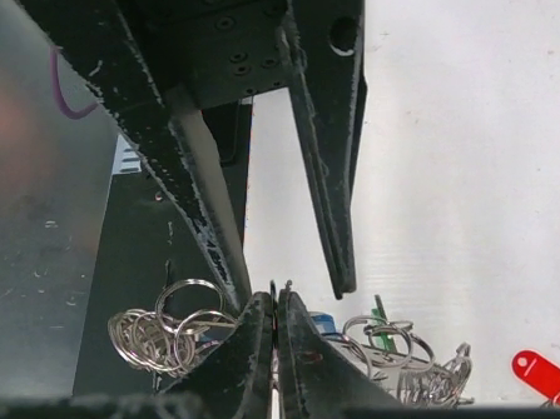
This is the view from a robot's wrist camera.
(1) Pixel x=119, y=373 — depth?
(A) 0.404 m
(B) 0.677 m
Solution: (A)
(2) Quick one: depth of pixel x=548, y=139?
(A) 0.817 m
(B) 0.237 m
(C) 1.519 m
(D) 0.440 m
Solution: (D)
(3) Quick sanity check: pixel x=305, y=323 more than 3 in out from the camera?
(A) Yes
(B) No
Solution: (A)
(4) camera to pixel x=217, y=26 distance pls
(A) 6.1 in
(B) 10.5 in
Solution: (A)
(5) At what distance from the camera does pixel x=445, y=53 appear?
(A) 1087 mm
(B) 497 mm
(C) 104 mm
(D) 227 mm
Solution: (B)
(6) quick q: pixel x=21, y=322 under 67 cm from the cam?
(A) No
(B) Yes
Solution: (B)
